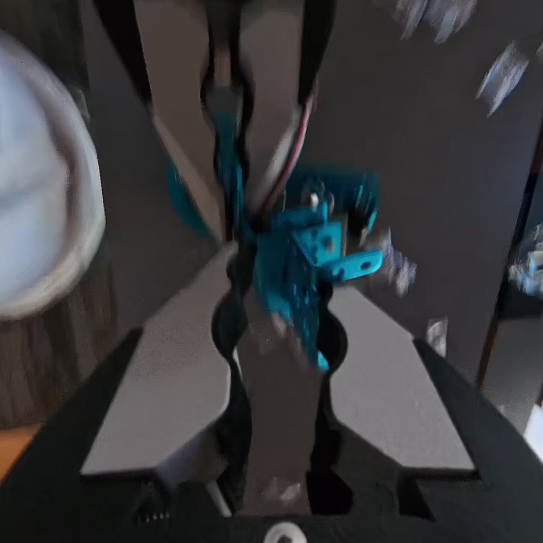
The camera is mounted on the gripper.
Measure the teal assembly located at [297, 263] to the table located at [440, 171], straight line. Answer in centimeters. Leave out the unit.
44.3
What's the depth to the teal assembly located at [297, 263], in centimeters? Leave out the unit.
13.5
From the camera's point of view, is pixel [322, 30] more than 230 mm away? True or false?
false
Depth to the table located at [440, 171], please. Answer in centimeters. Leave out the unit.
49.2
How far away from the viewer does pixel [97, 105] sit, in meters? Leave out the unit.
0.378
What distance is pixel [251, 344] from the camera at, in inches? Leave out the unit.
19.2
